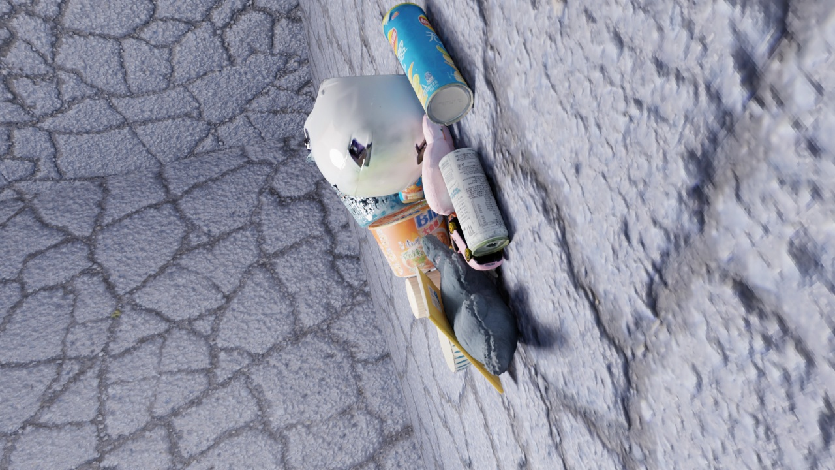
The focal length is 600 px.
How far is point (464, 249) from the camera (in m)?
0.876
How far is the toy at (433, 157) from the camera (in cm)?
93.2
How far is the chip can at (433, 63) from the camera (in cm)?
87.2
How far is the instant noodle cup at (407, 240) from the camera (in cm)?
115.1
